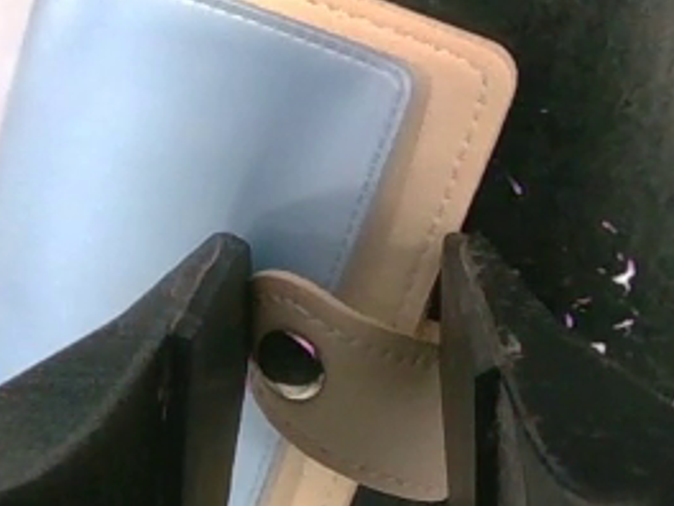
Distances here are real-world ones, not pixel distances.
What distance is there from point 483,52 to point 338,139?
22 millimetres

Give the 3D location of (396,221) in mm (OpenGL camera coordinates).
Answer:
(8, 4, -147)

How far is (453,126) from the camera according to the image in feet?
0.46

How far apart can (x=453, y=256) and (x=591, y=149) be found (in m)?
0.02

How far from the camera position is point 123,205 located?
0.505 ft

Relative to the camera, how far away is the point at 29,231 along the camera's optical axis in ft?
0.52

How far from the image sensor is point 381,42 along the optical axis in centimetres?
13.8

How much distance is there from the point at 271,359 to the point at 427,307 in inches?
0.88

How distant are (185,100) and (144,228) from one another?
0.02m

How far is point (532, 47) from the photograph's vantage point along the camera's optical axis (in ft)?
0.45

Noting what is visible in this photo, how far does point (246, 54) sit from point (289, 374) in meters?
0.04

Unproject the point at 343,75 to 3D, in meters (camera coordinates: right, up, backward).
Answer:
(0.001, 0.023, -0.140)

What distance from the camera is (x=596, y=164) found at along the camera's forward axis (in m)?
0.14

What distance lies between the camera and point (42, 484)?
0.07 meters

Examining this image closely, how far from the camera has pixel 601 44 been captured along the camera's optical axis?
0.14 metres

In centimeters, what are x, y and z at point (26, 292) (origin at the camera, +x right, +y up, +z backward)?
(-4.4, -0.5, -16.3)

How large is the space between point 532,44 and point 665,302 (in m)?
0.04

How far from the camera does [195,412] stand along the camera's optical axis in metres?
0.11
